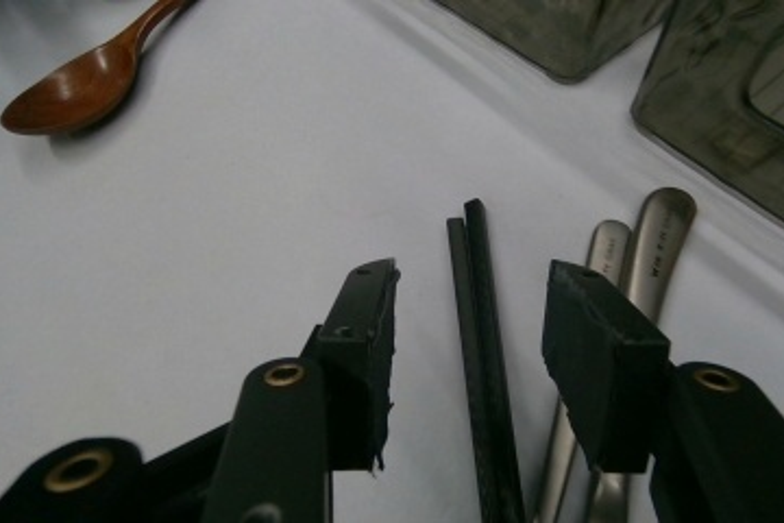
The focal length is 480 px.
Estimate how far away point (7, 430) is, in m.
0.15
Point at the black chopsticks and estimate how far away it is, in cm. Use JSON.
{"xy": [484, 360], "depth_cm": 14.5}
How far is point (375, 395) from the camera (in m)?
0.07
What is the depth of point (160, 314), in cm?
16.9
